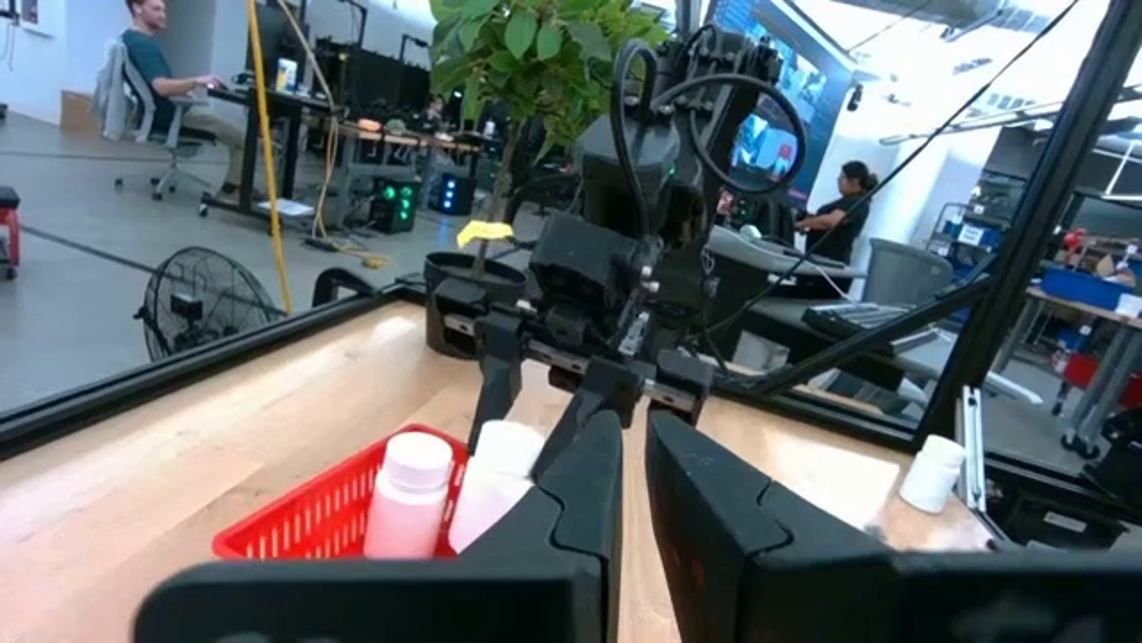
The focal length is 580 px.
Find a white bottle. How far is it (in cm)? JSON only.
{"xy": [411, 493], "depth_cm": 30.6}
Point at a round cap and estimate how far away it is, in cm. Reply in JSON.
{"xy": [509, 447], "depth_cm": 31.4}
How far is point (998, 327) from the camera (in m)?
0.68
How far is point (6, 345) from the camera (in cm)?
202.3
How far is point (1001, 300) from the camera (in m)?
0.68
